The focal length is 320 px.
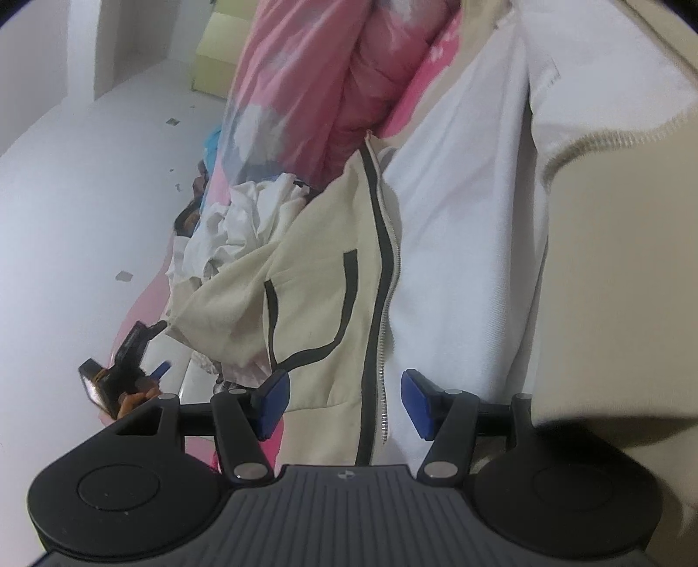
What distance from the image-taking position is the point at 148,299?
124.9 centimetres

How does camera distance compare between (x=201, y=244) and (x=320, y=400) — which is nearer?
(x=320, y=400)

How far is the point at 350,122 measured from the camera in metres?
0.57

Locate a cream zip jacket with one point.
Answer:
[314,288]

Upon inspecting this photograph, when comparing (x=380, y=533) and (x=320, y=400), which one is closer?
(x=380, y=533)

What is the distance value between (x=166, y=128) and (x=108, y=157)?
46.2cm

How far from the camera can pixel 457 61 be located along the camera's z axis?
1.023 feet

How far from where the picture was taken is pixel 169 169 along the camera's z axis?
1.61 m

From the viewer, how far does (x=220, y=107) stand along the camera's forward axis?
199.6 centimetres

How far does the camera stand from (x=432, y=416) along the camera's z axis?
9.5cm

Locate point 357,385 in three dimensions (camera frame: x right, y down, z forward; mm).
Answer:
(7, 67, 244)

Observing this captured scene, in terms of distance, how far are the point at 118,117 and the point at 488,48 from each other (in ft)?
7.96

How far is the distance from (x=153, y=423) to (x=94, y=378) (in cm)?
42.5

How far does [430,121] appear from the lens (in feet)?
1.06

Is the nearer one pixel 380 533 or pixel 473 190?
pixel 380 533

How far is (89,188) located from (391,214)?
1872 millimetres

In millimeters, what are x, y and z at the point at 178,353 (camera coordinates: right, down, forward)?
(-672, 216, 1148)

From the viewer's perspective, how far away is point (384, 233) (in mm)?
304
